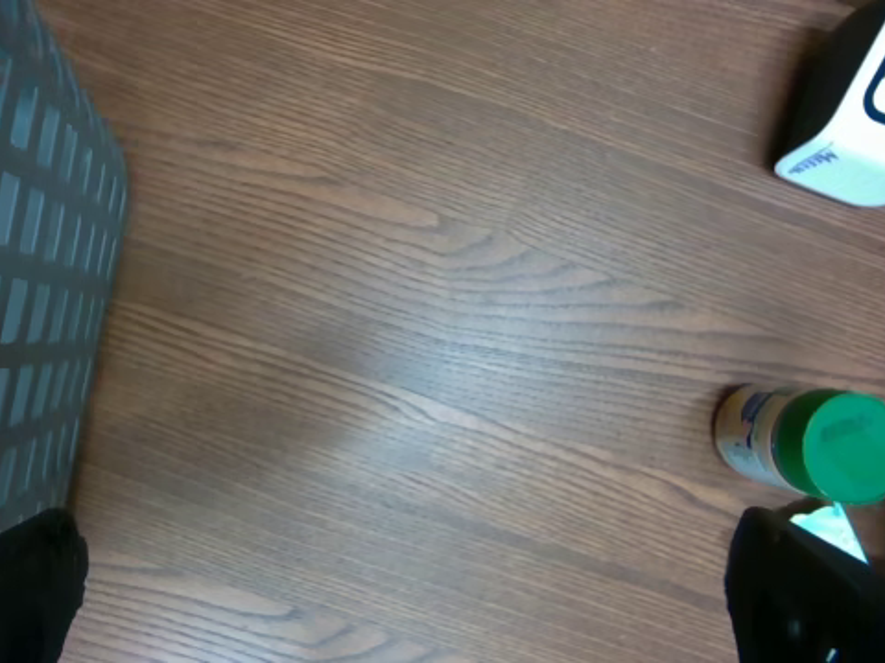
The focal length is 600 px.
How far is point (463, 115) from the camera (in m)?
0.419
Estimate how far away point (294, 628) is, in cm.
39.9
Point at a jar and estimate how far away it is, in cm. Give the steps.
Pixel: (814, 441)
Edge pixels: (802, 491), (819, 390)
Size in pixels = √((819 - 802)² + (491 - 390)²) = 102 px
True size ≈ 6.1 cm
Depth = focal length × true size / size in pixels = 600 × 6.1 / 102 = 35.9 cm
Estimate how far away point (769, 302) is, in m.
0.433
